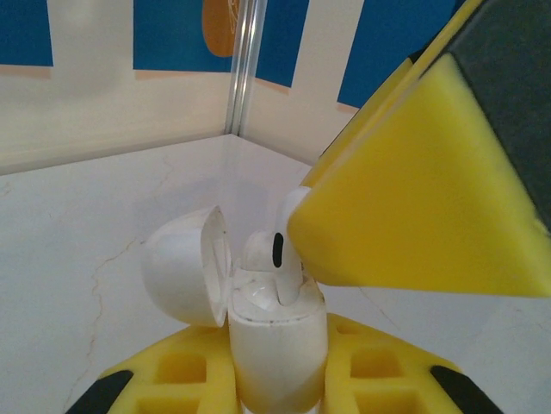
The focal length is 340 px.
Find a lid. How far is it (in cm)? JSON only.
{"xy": [186, 259], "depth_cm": 6.0}
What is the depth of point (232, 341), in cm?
6.5
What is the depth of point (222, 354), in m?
0.07
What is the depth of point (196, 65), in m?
0.67
